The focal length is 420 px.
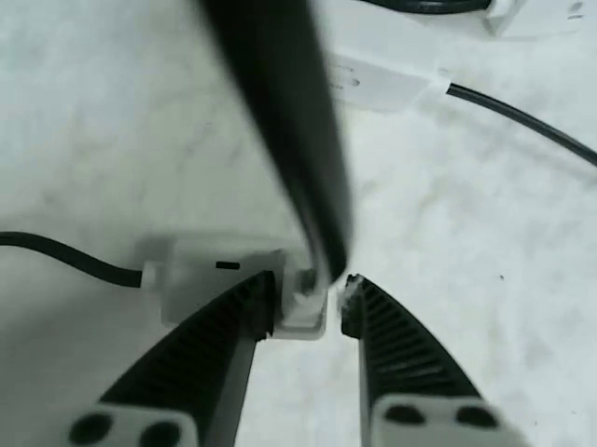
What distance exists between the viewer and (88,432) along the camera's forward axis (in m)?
0.071

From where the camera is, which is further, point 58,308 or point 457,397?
point 58,308

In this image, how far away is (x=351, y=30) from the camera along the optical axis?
0.472ft

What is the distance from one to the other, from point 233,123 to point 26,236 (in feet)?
0.249

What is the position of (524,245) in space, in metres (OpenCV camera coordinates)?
(0.085, 0.010, 0.157)

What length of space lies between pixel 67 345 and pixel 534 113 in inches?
7.22

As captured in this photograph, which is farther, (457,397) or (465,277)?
(465,277)

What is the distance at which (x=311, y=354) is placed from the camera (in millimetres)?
144

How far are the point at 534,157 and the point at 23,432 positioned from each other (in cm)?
19.8

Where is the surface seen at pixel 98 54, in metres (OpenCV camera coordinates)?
(-0.066, -0.056, 0.145)

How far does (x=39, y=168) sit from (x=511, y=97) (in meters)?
0.169

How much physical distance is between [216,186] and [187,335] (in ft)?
0.193

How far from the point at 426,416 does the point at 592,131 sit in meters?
0.146

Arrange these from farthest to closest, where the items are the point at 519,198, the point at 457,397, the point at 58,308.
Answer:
the point at 519,198 → the point at 58,308 → the point at 457,397

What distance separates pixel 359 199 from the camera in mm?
150

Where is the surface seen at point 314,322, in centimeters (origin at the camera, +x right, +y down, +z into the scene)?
(0.6, 3.1, 12.5)

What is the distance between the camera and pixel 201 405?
8.0cm

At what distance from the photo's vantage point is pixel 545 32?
0.164 m

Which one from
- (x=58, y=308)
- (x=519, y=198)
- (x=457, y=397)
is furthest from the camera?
(x=519, y=198)

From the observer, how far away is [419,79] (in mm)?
150

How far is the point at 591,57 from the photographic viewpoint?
0.549 ft

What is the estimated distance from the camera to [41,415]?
13.1 cm

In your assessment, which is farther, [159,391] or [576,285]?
[576,285]
